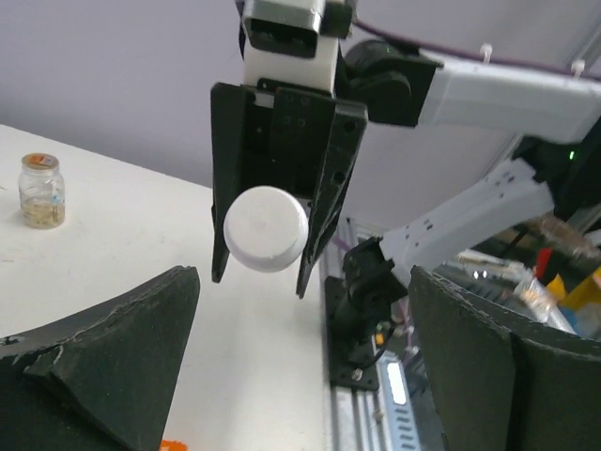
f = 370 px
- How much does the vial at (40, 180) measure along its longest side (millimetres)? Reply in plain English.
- I make the vial at (40, 180) about 102 millimeters.
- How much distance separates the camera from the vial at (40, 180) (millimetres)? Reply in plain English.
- The camera is 465 millimeters from the vial at (40, 180).
